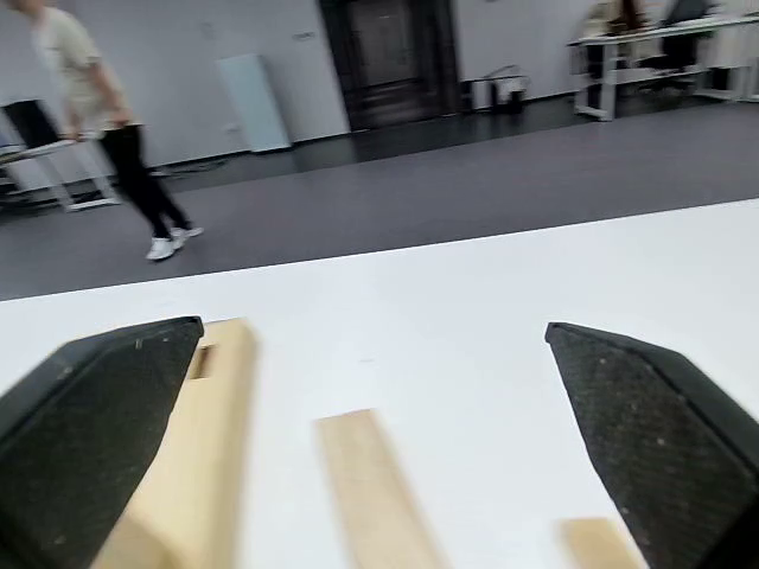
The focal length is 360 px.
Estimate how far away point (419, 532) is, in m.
0.150
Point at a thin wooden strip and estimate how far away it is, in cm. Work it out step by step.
Position in the image: (388, 536)
Edge pixels: (342, 512), (405, 482)
Size in pixels = √((405 − 342)² + (512 − 482)²) = 70 px
Actual size ≈ 3.0 cm
Distance from the camera = focal length × actual size / size in pixels = 360 × 3.0 / 70 = 15.4 cm
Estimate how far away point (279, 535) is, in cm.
17.1
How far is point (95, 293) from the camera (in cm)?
42.9
